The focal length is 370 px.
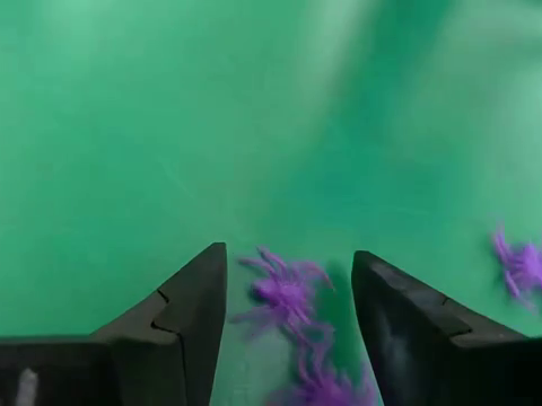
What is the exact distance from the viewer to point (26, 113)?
12.9 centimetres

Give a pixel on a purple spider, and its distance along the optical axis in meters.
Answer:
(285, 296), 0.117 meters

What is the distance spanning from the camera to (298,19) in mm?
190

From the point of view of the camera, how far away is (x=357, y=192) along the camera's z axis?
14.4 cm

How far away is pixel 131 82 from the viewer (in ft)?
0.481

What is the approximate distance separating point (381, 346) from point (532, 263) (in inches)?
3.79

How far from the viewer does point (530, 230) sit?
15.3 cm

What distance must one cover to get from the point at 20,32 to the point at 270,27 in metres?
0.111

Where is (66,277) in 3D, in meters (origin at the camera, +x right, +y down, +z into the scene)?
(-0.061, 0.022, 0.106)

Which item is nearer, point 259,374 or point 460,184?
point 259,374

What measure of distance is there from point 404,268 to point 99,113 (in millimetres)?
126

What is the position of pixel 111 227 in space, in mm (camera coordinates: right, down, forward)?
(-52, 8, 116)

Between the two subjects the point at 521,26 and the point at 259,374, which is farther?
the point at 521,26

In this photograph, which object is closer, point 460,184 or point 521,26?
point 460,184

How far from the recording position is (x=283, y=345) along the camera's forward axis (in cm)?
11.0

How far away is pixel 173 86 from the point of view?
0.493ft

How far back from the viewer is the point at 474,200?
155 mm

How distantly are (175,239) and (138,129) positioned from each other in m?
0.048
